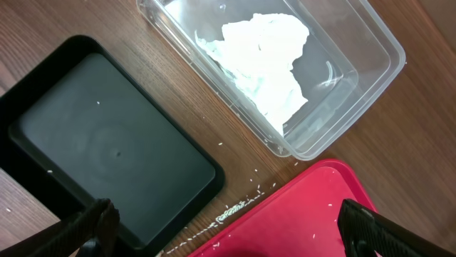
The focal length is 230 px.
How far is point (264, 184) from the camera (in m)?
0.36
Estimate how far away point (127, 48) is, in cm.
32.4
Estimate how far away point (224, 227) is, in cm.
35.0
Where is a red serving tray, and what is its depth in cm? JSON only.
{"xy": [287, 228], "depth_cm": 36.3}
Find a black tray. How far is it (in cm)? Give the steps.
Location: (94, 143)
Opposite edges: (23, 79), (176, 233)
Size in pixels = √((176 - 23)² + (233 - 79)²) = 217 px
Real size ≈ 27.9 cm
Distance = focal length × real size / size in pixels = 230 × 27.9 / 217 = 29.6 cm
